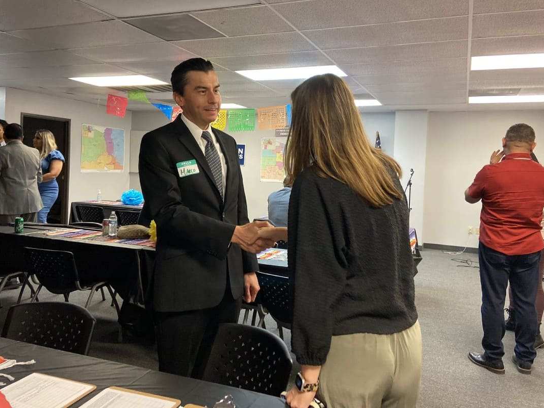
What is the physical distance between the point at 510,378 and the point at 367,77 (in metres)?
3.62

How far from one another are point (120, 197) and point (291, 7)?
25.8ft

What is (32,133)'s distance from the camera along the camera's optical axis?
27.3 feet

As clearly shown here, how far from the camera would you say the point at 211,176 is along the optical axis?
5.55 feet

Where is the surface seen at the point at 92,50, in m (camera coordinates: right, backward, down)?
(-1.83, -4.71, -1.57)

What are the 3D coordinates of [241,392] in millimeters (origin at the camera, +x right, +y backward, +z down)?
(-85, -1287, 523)

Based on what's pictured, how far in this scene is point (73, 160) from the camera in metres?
8.80

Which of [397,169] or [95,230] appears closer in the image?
[397,169]

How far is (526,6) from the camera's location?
3100mm

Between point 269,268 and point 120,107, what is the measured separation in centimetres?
483

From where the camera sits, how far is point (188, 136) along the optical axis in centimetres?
169

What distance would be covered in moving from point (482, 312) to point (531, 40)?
2.29 metres

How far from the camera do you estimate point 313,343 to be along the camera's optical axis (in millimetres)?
1079

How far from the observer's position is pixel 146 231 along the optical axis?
3.79m

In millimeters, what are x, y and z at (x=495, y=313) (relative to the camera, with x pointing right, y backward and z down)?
(1509, -3167, 741)

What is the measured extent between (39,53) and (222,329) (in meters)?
4.60

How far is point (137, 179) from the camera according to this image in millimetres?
10449

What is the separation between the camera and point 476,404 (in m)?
2.77

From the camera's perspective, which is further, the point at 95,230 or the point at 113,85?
the point at 113,85

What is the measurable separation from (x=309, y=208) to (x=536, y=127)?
815cm

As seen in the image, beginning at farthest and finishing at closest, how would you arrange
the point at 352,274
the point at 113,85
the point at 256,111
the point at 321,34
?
the point at 256,111 → the point at 113,85 → the point at 321,34 → the point at 352,274

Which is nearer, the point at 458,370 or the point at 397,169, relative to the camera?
the point at 397,169

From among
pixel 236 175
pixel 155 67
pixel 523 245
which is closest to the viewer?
pixel 236 175
